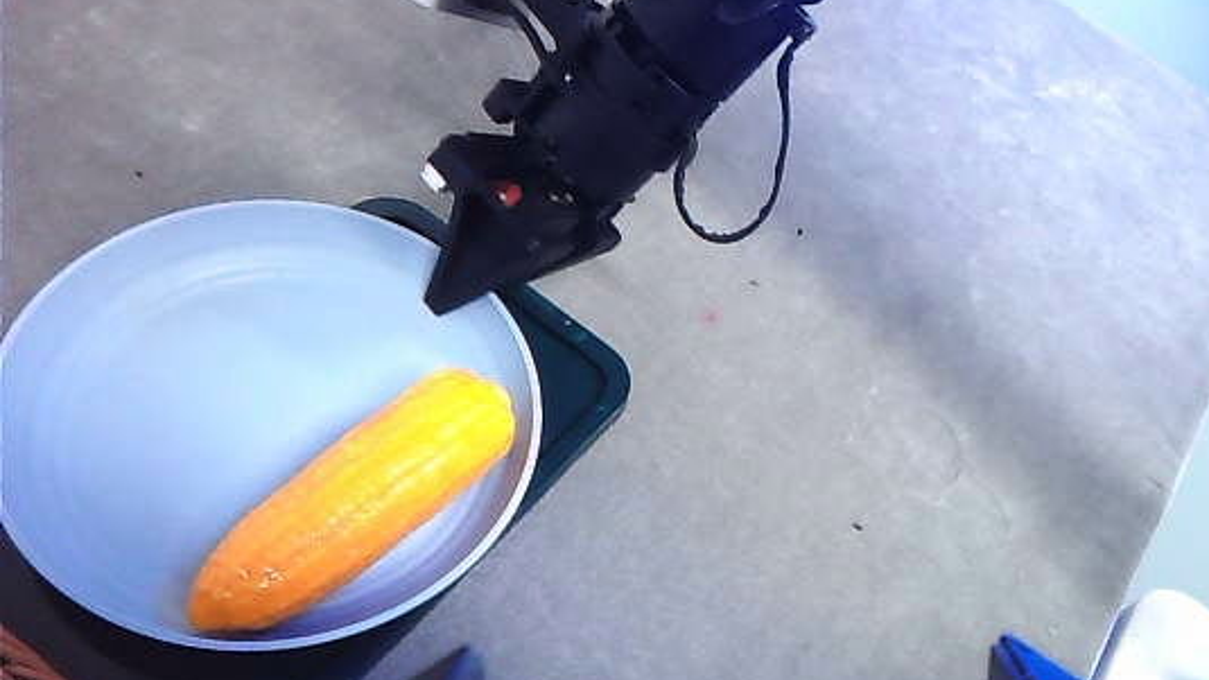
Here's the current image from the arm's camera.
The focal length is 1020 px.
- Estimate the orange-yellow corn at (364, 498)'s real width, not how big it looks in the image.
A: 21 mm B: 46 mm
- B
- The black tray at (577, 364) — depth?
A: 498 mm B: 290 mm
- A
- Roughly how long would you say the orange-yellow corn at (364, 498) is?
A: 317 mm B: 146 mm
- B
